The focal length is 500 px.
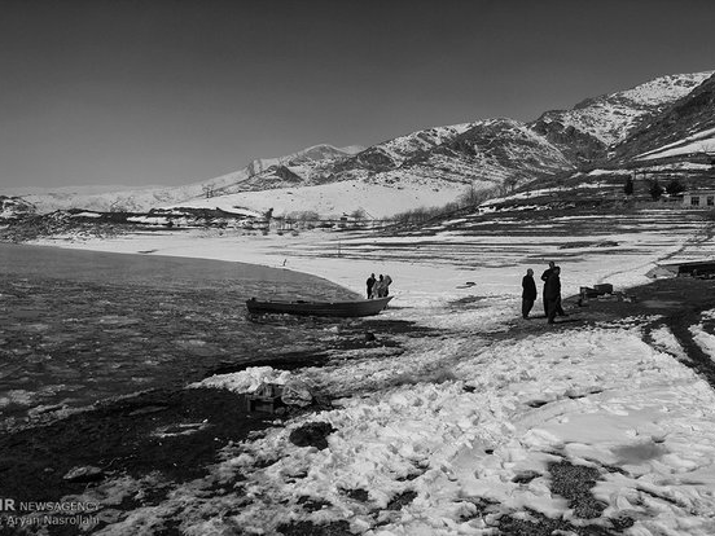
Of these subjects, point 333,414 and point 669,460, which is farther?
point 333,414

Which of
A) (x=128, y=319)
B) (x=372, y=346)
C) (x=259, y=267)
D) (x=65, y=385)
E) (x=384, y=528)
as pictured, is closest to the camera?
(x=384, y=528)

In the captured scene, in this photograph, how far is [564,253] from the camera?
57095mm

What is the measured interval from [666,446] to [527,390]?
10.5 ft

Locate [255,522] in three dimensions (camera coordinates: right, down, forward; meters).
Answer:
(-1.35, 3.38, 6.60)

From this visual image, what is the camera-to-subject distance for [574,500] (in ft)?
21.3

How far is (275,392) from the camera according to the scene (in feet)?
36.4

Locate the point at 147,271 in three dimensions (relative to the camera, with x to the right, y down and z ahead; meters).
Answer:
(-23.03, 0.37, 54.41)

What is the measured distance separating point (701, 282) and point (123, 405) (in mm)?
30075

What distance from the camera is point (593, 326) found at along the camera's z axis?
17.3 metres

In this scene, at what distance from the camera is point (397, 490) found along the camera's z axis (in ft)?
23.4

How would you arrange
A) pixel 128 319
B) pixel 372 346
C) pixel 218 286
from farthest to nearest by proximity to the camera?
pixel 218 286 → pixel 128 319 → pixel 372 346

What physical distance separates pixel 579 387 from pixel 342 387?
18.1 ft

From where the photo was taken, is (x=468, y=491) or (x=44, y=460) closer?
(x=468, y=491)

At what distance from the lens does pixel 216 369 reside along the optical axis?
50.2 feet

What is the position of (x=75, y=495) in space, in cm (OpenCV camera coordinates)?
(-434, 351, 766)

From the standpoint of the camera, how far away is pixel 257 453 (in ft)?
28.9

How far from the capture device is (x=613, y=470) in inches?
283

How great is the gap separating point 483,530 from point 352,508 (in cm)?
177

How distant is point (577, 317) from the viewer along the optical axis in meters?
19.6

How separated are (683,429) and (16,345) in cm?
2043

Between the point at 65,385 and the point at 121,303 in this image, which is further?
the point at 121,303

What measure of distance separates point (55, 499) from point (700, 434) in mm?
10128
